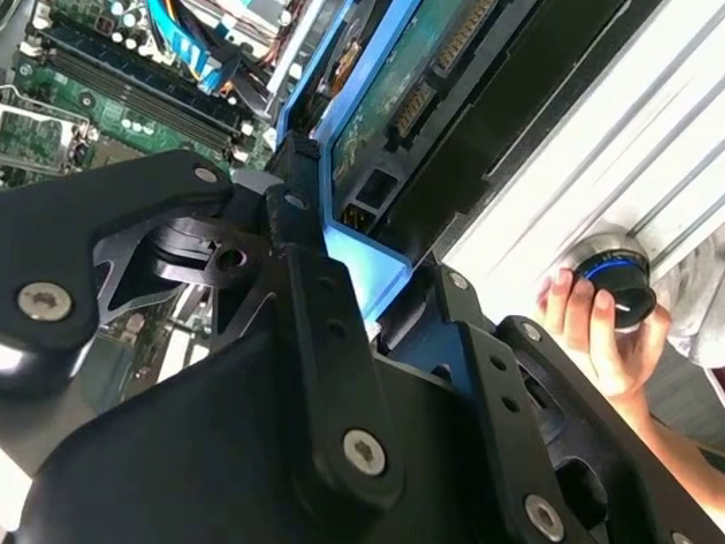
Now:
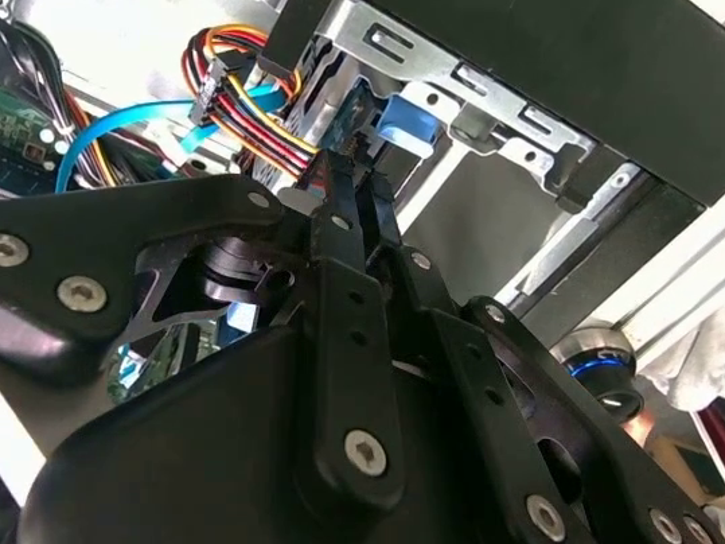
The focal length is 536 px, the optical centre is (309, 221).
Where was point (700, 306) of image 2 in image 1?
[712, 214]
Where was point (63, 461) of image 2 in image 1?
on the gripper
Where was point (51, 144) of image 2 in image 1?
[120, 17]
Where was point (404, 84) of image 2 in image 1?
out of view
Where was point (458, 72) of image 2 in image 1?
out of view
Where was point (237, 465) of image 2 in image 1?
on the gripper
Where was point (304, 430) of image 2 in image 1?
on the gripper
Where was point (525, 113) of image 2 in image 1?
out of view
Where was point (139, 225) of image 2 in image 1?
on the gripper
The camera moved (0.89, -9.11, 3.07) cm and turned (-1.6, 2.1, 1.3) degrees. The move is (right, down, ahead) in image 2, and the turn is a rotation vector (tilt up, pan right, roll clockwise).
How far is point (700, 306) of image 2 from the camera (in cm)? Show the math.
Match in image 1: (712, 214)
Lens distortion: small
With the camera's turn undone = (712, 214) rotated by (1.6, -2.1, -1.3) degrees = (682, 191)
Shift in y = 191 - 306 = -115 px
Pixels from centre = 191 - 221 = -30 px
Depth = (focal length * move down - pixels from centre * move ahead) / shift = (536 * (-9.11) - (-30) * 3.07) / (-115) = (-4882.96 - (-92.1)) / (-115) = -4790.86 / (-115) = 41.7 cm
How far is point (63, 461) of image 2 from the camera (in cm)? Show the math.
Match in image 1: it moves with the camera, so can't triangulate
Estimated depth ~ 5.4 cm
